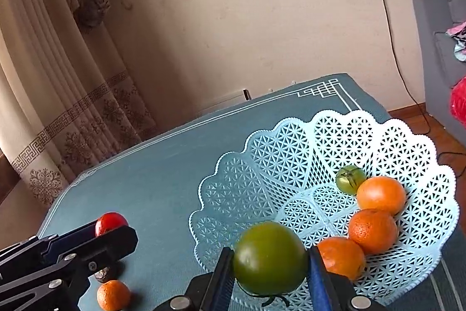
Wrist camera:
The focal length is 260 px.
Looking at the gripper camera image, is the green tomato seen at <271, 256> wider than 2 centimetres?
yes
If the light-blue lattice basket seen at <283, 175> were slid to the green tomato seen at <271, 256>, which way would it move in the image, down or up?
down
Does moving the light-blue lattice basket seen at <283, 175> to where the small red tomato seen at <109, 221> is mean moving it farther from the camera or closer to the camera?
closer
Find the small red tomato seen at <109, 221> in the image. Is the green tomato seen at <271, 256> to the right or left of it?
right
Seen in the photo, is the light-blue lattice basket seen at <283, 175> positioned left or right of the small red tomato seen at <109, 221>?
right
